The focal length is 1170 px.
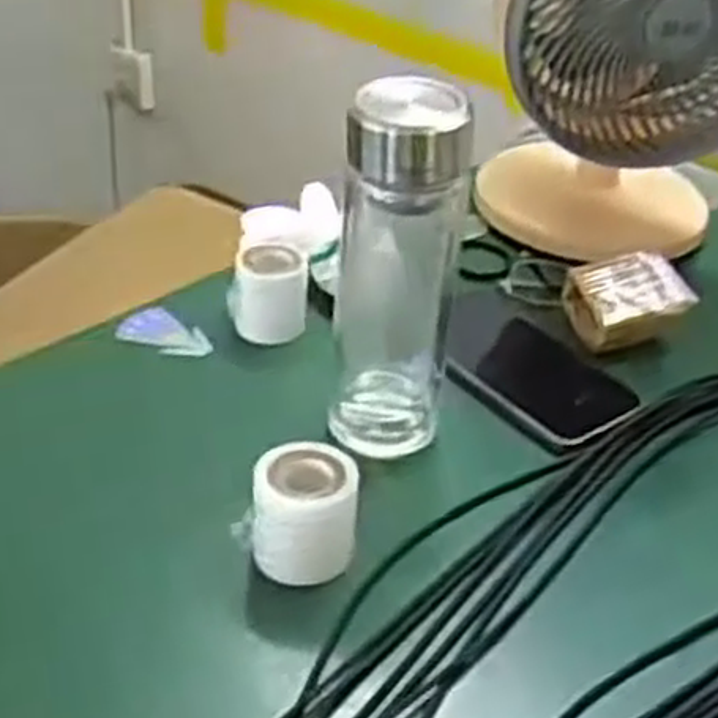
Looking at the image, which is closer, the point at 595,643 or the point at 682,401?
the point at 595,643

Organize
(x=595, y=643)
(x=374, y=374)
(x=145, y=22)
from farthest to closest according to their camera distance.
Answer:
(x=145, y=22)
(x=374, y=374)
(x=595, y=643)

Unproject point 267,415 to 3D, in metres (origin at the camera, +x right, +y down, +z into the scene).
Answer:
(-0.058, 0.036, 0.755)

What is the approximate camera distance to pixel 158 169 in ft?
5.98

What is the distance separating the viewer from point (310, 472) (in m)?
0.59

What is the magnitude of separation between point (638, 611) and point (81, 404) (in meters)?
0.36

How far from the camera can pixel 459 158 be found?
1.964ft

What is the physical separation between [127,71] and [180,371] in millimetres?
1143

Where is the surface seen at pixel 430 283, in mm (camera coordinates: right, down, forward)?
(40, -43, 662)

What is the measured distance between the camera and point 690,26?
29.53 inches

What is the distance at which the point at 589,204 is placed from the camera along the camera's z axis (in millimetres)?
948

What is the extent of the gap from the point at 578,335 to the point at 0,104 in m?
1.42

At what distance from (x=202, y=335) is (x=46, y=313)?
33.86 inches

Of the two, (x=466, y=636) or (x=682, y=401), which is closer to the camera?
(x=466, y=636)

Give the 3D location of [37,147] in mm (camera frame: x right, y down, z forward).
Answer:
(-511, -337, 1923)

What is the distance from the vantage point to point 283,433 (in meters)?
0.75

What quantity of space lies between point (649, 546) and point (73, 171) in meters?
1.46

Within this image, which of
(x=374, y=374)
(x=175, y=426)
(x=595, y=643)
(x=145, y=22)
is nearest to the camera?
(x=595, y=643)

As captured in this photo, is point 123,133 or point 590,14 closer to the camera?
point 590,14

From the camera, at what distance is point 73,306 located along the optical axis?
1.57m

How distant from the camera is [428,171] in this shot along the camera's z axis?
59.6cm

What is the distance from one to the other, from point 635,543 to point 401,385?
16.2cm

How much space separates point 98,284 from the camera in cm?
158.2
